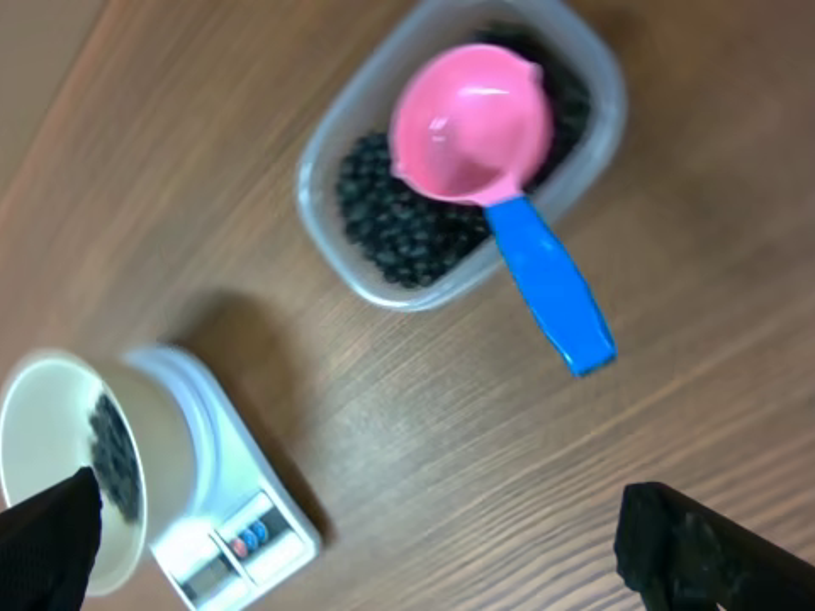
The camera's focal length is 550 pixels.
(1) how far to the bowl at (58, 382) from the fingertips
[A] 9in
[B] 16in
Solution: B
(2) Check: the pink scoop at (469, 133) lies to the left of the end effector?
[A] Yes
[B] No
Solution: B
(3) Are the gripper fingertips closer than 10in to the blue handle?
[A] No
[B] Yes
Solution: B
